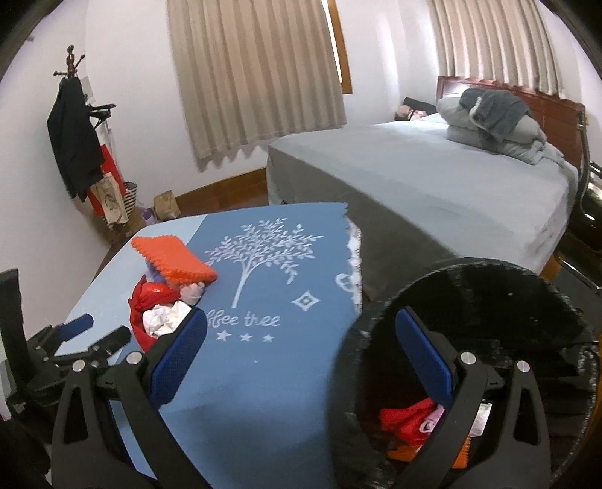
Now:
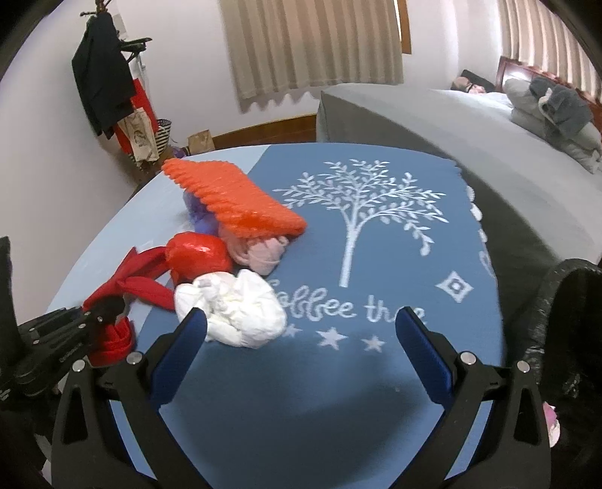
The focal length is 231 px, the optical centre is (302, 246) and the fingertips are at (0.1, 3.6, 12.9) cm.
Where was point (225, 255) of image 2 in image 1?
[169, 293]
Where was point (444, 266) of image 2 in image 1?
[302, 288]
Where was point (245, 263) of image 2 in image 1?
[180, 298]
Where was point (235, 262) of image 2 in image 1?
[177, 299]
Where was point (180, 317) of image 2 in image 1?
[146, 327]
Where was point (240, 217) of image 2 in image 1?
[171, 273]
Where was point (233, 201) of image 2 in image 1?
[167, 264]
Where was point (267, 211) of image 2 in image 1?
[188, 268]
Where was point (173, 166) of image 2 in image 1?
[137, 242]
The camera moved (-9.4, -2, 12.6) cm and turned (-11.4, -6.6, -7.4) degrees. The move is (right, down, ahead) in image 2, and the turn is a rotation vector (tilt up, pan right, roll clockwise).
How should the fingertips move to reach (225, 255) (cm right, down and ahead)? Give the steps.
Same point in image 1: (169, 293)
Lens distortion: too large to triangulate
Depth by eye ~ 17.3 cm
Right of the camera ~ -6.0 cm
Down from the camera ~ 0.7 cm
From the fingertips = (right, down, depth) - fingertips = (-6.0, 0.7, 17.3) - (0.1, 3.6, 12.9) = (-6.1, -2.9, 4.4) cm
If I closed now, would that point be between the fingertips? no
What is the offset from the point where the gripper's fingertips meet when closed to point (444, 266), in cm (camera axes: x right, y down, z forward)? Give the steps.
Same point in image 1: (302, 288)
Lens distortion: too large to triangulate
Depth by eye ~ 17.4 cm
Right of the camera ~ 12.4 cm
Down from the camera ~ 1.7 cm
From the fingertips = (right, down, depth) - fingertips = (12.4, 1.7, 17.4) - (0.1, 3.6, 12.9) = (12.3, -1.9, 4.5) cm
If I closed now, would that point be between the fingertips? no
